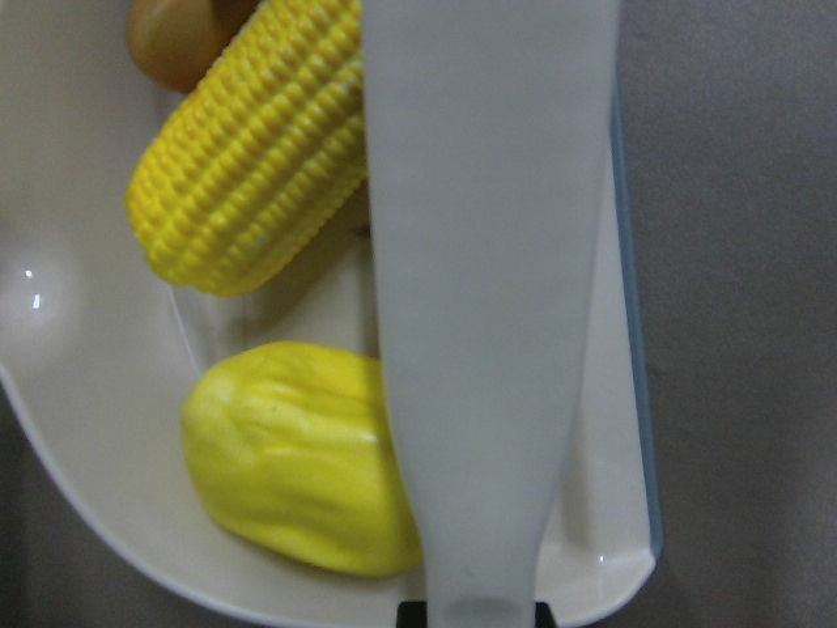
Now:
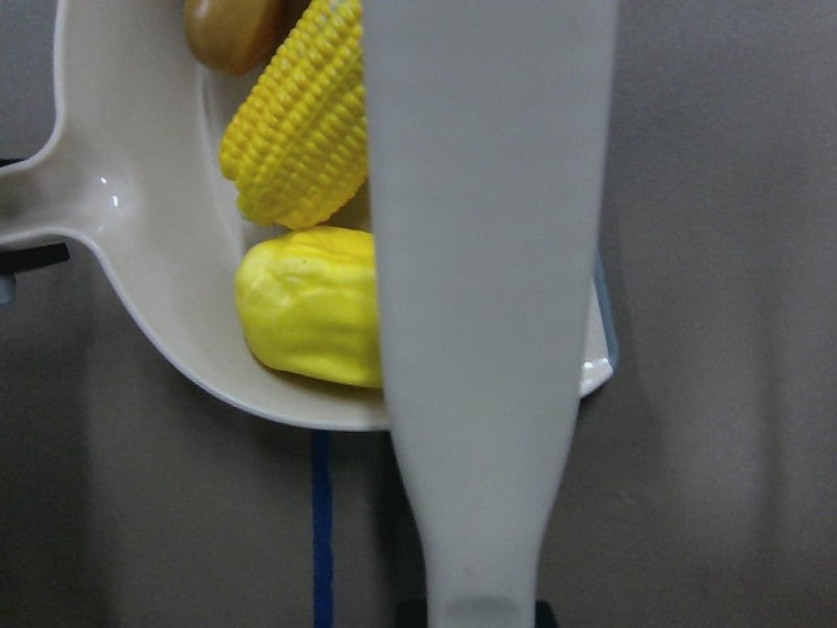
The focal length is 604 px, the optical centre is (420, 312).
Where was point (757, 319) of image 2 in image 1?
out of view
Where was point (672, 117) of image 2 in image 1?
[802, 171]
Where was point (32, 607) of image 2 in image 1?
out of view
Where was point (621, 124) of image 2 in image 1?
[732, 179]
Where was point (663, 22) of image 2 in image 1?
[793, 48]
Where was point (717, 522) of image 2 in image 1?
out of view
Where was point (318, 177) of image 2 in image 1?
moved
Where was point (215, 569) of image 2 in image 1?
out of view
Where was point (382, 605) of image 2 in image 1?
out of view
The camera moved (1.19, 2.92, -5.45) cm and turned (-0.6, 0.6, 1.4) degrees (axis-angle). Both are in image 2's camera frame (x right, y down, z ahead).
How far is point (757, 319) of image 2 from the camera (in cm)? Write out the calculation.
Match in image 1: out of view, so can't triangulate
Depth ≈ 22.7 cm
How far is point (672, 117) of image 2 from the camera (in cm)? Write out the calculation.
Match in image 1: (802, 171)
Lens distortion: small
With the camera's turn undone = (802, 171) rotated by (0.6, -0.6, -1.4) degrees = (791, 156)
Disparity in x = 791 - 672 = 119 px
Pixels from centre = 791 - 420 = 371 px
Depth = (focal length · move right - pixels from centre · move ahead) / disparity = (604 · 1.19 - 371 · (-5.45)) / 119 = (718.76 - (-2021.95)) / 119 = 2740.71 / 119 = 23.0 cm
